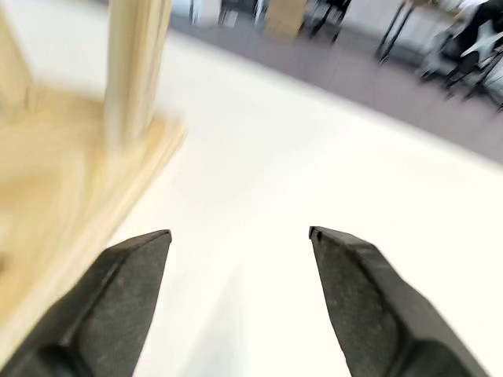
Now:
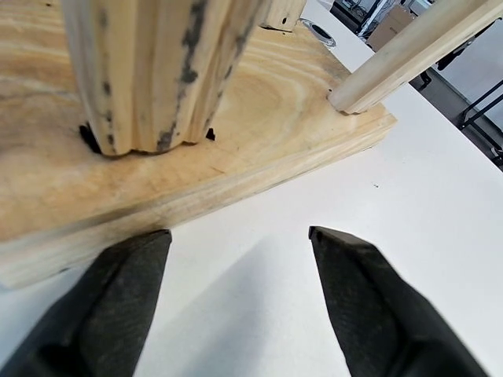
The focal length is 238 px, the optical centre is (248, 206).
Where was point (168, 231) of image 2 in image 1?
on the gripper
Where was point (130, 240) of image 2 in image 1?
on the gripper
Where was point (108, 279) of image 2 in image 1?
on the gripper
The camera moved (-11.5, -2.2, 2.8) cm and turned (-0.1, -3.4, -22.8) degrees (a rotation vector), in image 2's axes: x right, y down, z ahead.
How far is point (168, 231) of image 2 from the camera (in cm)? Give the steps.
In image 1: it moves with the camera, so can't triangulate
Estimated depth ≈ 9.7 cm
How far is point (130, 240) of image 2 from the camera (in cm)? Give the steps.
In image 1: it moves with the camera, so can't triangulate
Estimated depth ≈ 7.8 cm
